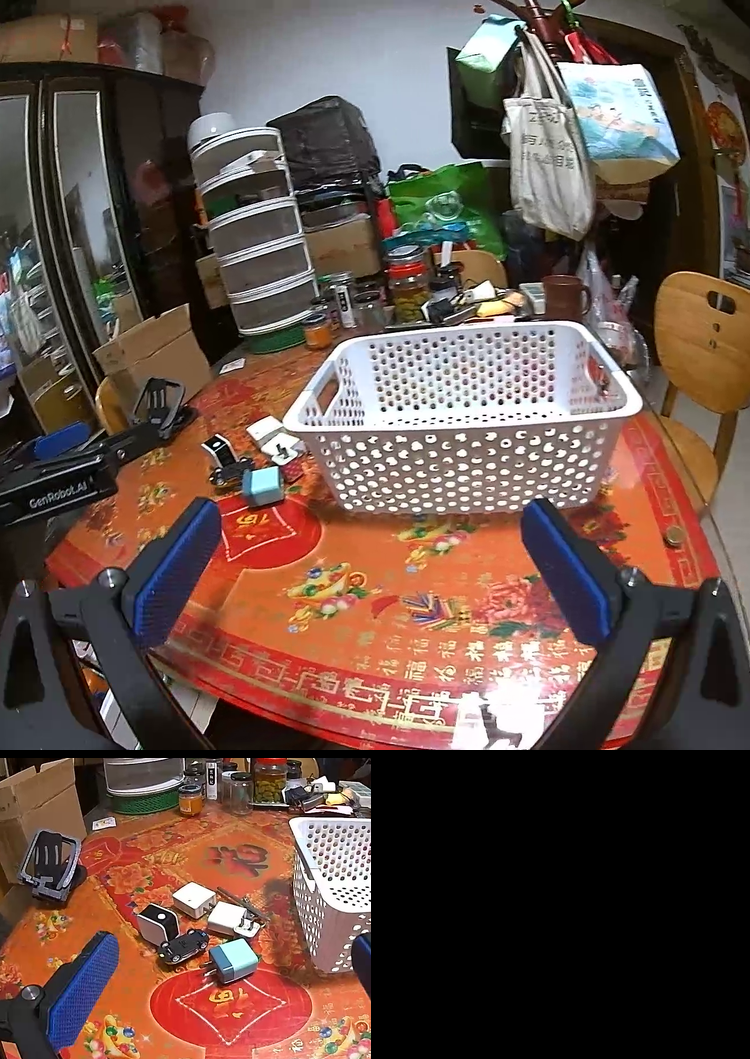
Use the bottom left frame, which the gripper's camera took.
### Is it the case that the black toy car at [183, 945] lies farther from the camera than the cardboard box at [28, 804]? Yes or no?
no

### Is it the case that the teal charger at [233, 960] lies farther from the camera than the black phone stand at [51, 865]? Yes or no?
no

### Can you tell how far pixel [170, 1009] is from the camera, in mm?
It's 313 mm away.

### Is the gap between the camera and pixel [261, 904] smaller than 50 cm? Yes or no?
yes

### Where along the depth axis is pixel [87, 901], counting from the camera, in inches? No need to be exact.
Close to 19 in.

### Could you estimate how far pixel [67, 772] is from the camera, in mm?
Estimated at 532 mm.

